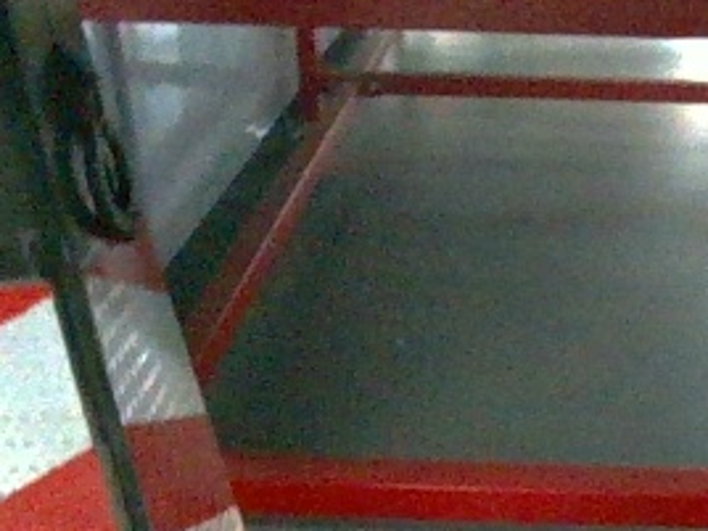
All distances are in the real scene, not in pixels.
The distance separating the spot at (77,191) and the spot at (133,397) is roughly 9.1cm.
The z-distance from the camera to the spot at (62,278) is 44.9cm.
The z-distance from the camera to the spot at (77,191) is 46.3cm.
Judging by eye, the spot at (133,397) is 48.5cm from the camera.
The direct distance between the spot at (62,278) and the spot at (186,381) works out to 12.3cm.
